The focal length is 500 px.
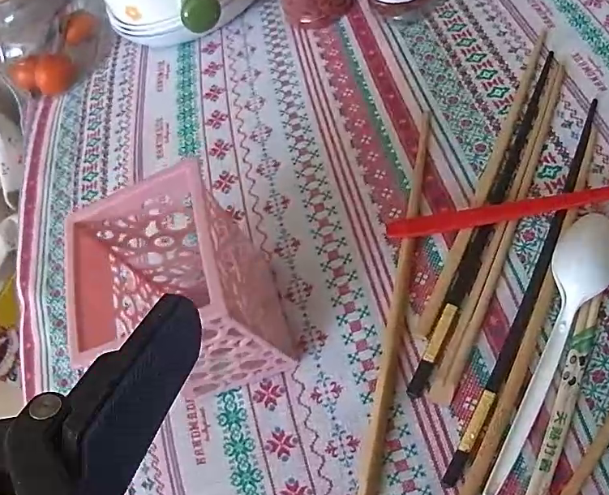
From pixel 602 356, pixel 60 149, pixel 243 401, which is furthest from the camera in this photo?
pixel 60 149

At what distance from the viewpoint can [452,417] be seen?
0.229 meters

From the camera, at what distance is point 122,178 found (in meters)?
0.362

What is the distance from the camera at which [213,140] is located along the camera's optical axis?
0.352 metres

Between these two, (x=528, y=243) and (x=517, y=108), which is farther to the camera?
(x=517, y=108)

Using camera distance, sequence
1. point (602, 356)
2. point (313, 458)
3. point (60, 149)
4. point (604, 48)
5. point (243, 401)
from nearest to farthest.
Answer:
point (602, 356) → point (313, 458) → point (243, 401) → point (604, 48) → point (60, 149)

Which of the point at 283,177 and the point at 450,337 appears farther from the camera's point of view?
the point at 283,177

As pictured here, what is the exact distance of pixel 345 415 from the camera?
24.7 cm

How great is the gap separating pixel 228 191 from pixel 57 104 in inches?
9.40

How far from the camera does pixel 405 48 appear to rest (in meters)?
0.341

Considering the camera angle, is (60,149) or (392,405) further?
(60,149)

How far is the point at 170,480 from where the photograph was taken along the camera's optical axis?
0.258m

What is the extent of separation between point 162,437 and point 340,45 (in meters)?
0.301

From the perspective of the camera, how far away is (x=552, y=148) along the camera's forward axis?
271 millimetres

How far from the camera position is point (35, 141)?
0.415m

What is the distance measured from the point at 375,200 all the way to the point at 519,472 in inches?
6.89

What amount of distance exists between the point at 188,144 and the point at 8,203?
38.0 cm

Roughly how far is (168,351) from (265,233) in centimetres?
20.7

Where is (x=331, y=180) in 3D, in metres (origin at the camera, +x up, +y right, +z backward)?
(0.042, 0.017, -0.310)

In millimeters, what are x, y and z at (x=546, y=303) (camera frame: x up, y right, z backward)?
(-32, 120, -231)

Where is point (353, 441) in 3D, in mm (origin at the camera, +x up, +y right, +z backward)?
(-99, 21, -240)

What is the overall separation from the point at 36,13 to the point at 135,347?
42.7 centimetres

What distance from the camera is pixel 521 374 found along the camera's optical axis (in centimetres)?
22.2
